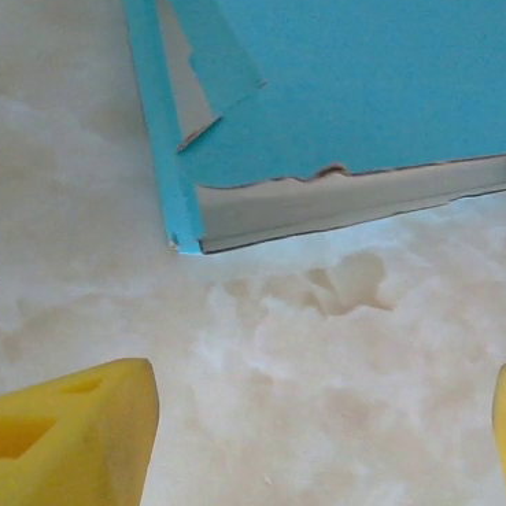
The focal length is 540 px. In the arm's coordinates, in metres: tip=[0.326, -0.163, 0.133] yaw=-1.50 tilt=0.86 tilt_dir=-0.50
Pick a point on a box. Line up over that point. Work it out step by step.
Box: at (398, 65)
Spot straight below the gripper: (150, 355)
Error right in the image ≈ 0.035 m
Error up in the image ≈ 0.079 m
Image right, in the arm's axes = (cos(yaw), sin(yaw)) = (cos(-1.50), sin(-1.50)) = (0.071, -0.997)
Image up, in the arm's axes = (-sin(yaw), cos(yaw)) = (0.997, 0.071)
Move = error right · image right + error up · image up = 0.035 · (0.071, -0.997) + 0.079 · (0.997, 0.071) = (0.081, -0.029) m
New position = tip + move = (0.326, -0.163) + (0.081, -0.029) = (0.407, -0.192) m
Length of the move = √(0.081² + (-0.029)²) = 0.086 m
Already lined up (within 0.02 m)? 0.086 ≥ 0.02, so no
